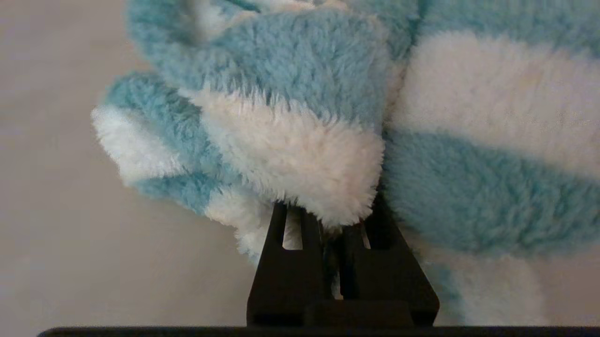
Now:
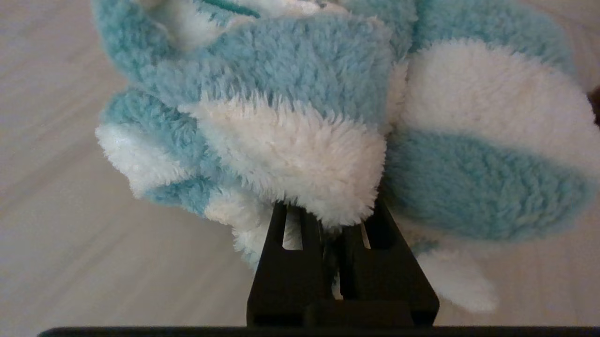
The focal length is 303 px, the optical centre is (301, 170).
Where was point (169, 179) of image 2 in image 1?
moved
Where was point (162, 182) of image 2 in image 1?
moved
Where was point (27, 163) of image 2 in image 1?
out of view
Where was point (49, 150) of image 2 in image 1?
out of view
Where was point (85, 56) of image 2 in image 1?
out of view
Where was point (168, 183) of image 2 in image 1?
moved
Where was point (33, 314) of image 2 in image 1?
out of view
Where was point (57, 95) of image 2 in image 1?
out of view
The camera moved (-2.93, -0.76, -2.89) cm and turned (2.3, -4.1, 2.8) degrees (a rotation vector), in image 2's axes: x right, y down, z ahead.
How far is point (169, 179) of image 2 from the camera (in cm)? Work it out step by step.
Match in image 1: it moved, so can't triangulate
Estimated depth ≈ 11.7 cm
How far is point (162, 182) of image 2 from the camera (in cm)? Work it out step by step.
Match in image 1: it moved, so can't triangulate
Estimated depth ≈ 11.8 cm
